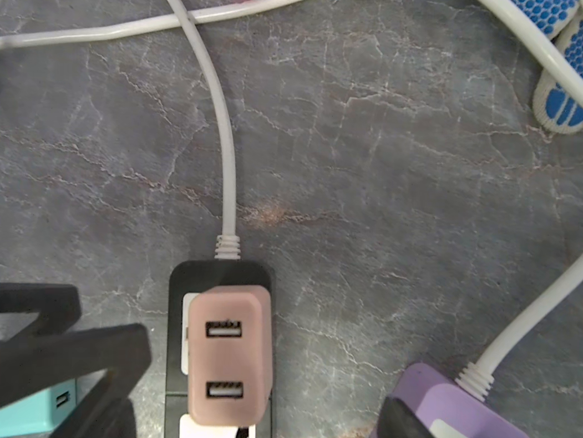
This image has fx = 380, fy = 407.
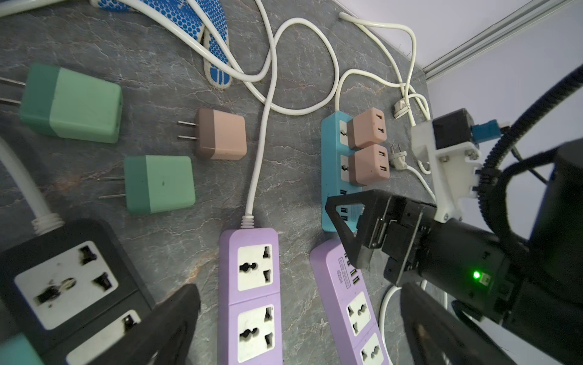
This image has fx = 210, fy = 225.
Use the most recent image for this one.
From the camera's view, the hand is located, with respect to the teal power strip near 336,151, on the left.
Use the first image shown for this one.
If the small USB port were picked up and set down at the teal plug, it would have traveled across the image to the left.
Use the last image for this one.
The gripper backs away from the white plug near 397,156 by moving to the left.
